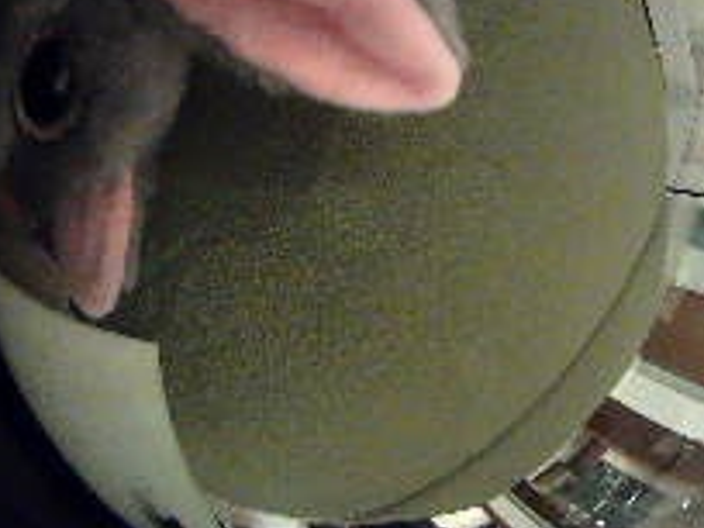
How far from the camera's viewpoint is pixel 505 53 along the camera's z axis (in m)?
0.078

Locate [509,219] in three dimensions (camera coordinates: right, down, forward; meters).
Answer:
(0.083, -0.020, 0.120)

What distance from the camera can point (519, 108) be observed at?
93mm

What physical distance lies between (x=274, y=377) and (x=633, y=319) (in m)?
0.545

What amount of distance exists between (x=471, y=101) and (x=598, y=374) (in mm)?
519

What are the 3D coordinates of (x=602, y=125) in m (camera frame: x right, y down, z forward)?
(0.180, -0.087, 0.109)

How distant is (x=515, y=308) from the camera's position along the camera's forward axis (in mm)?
155

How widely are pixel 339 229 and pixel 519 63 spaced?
0.391 ft

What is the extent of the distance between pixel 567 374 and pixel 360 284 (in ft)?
1.040

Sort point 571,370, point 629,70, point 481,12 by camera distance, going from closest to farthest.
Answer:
point 481,12 < point 629,70 < point 571,370

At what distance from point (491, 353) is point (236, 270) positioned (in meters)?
0.164

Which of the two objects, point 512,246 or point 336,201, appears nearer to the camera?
point 336,201

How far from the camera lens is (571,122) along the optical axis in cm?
10.2

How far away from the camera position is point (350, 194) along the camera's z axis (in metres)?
0.094

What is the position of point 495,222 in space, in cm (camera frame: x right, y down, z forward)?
(7.3, -1.8, 11.9)

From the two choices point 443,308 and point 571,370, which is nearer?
point 443,308

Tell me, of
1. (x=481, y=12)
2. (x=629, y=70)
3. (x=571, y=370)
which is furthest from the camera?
(x=571, y=370)

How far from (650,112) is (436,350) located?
1.095ft

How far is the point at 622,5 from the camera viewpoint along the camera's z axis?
5.8 cm

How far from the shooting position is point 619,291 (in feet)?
0.731

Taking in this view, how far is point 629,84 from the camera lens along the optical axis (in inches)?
3.87

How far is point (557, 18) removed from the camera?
0.069 meters
